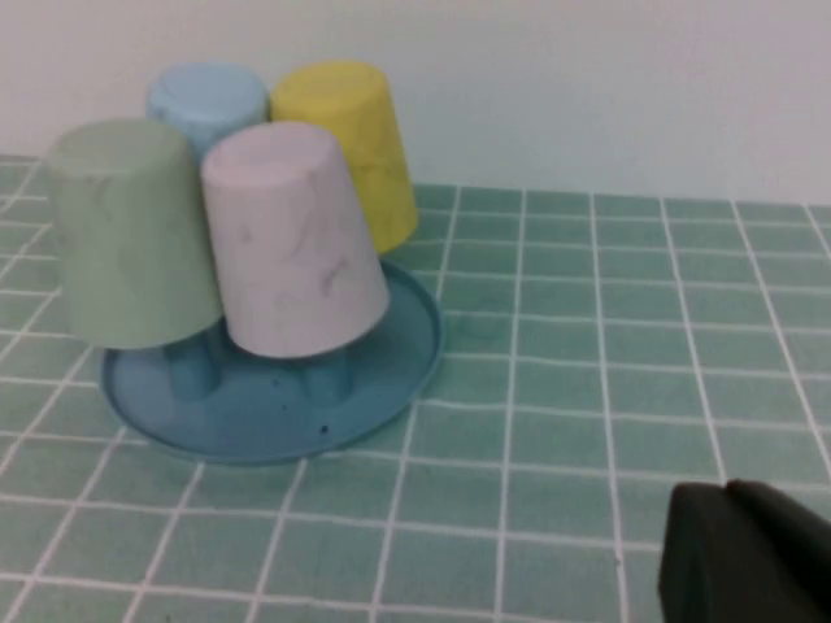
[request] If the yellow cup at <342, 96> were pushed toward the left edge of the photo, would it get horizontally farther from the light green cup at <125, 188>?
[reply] no
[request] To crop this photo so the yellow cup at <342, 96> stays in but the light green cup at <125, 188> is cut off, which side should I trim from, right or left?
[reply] left
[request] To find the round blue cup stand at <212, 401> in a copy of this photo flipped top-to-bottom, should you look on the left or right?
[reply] left
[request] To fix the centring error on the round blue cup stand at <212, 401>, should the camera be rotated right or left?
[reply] left
